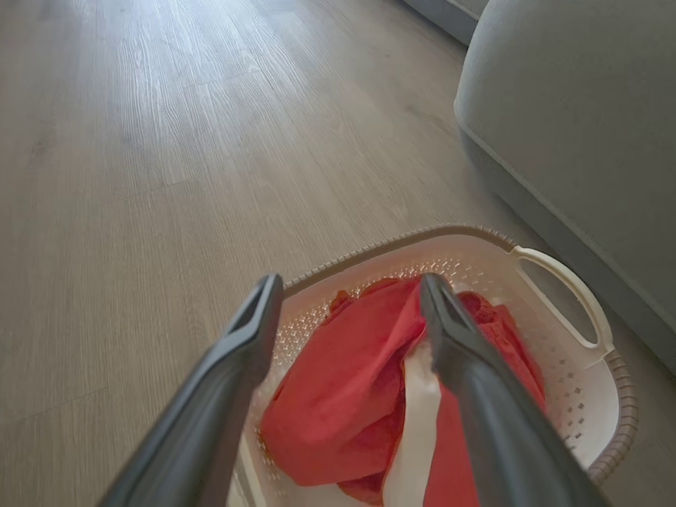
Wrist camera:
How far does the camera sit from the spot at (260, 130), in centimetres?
Approximately 69.1 cm

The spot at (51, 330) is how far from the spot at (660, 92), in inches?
Approximately 28.5 in

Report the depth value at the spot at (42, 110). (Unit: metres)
Approximately 0.772 m

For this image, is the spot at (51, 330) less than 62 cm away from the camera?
Yes

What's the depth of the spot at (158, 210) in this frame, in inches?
Approximately 22.9 in

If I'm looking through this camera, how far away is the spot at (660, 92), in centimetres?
Approximately 25.5 cm

